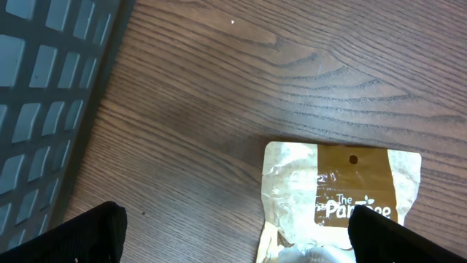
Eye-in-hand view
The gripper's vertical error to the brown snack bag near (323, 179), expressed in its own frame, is 4.6 centimetres down.
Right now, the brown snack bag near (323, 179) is 12.0 centimetres from the gripper tips.
